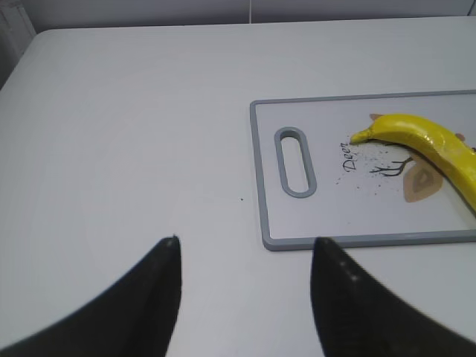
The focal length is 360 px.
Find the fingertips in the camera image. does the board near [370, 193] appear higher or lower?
Higher
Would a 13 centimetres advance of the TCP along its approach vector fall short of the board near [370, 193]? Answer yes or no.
Yes
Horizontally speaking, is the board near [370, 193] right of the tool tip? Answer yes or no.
Yes
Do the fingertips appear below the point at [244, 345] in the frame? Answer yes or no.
No
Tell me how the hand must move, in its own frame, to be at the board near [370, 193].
14.2 centimetres to the right, then 9.7 centimetres down, then 27.2 centimetres forward
